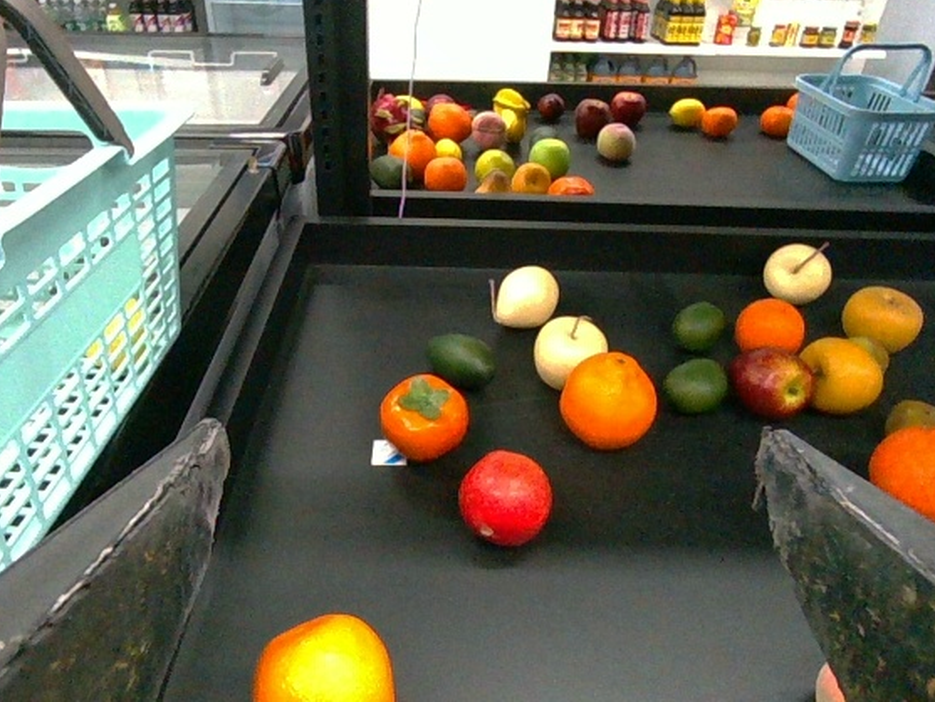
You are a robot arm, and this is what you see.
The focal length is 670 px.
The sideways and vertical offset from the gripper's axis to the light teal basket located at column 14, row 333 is 22 cm to the left and 11 cm down.
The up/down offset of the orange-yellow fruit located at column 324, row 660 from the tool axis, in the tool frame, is 35 cm down.
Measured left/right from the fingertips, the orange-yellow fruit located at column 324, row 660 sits 8 cm to the left.
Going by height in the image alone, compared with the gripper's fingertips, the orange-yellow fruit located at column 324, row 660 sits lower.
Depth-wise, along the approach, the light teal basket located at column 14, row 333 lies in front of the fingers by 20 cm.
